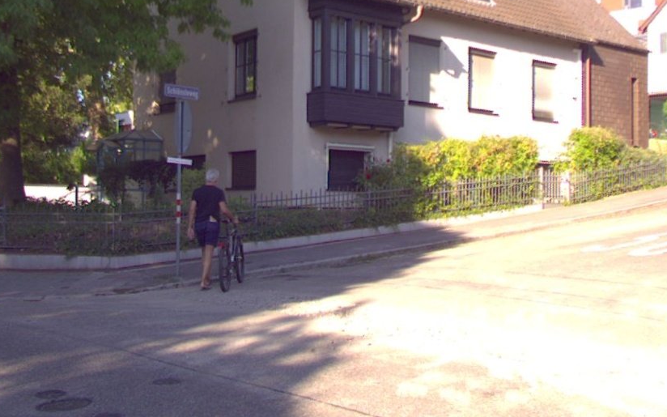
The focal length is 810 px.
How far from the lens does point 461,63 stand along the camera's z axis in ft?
79.8

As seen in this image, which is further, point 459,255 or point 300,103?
point 300,103

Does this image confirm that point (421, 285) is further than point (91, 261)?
No

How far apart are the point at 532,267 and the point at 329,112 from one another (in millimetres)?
8850

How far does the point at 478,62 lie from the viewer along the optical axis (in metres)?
25.1

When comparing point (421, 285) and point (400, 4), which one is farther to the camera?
point (400, 4)

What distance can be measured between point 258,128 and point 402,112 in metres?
3.95

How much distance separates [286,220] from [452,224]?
4796mm

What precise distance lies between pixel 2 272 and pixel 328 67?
9561 millimetres

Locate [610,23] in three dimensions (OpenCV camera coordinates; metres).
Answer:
(10.47, -6.86, 31.26)

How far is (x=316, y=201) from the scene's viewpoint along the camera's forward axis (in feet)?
68.2

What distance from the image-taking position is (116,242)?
14360 millimetres

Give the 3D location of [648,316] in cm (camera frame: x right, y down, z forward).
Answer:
(340, 113, 907)

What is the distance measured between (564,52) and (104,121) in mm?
27691

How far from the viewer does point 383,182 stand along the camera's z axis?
61.2 ft

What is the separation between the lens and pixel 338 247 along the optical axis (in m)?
16.6

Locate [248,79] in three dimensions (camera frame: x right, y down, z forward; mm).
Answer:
(-2521, -3684, 23579)

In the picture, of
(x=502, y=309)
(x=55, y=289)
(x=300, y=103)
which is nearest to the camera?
(x=502, y=309)

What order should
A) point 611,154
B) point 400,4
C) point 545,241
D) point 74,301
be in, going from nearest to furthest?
1. point 74,301
2. point 545,241
3. point 400,4
4. point 611,154

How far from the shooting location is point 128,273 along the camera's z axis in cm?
1391

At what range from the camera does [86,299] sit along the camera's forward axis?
11.4 m

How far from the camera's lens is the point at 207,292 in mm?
11404

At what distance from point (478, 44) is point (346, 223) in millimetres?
9594
